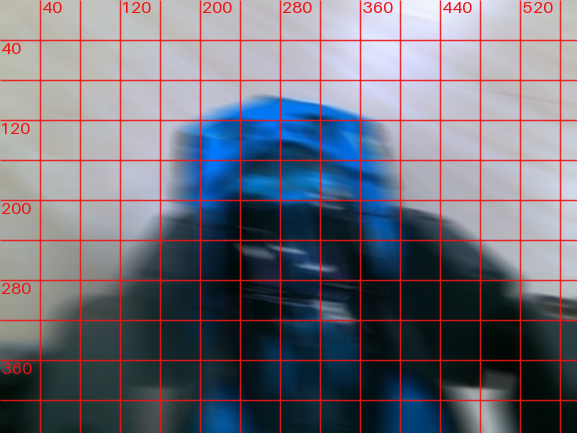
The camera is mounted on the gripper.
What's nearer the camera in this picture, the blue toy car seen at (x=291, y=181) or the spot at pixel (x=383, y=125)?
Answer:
The blue toy car seen at (x=291, y=181) sits closer.
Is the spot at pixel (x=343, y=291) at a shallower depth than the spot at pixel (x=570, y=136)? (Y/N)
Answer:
Y
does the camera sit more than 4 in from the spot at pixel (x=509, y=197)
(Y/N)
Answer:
Y
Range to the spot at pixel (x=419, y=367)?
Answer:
3.2 in from the camera.
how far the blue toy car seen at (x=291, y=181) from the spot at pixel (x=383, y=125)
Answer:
They're about 3.3 in apart.
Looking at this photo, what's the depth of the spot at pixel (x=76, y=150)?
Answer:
Roughly 6.3 in.
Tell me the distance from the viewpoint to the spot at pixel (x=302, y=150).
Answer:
About 4.5 in from the camera.
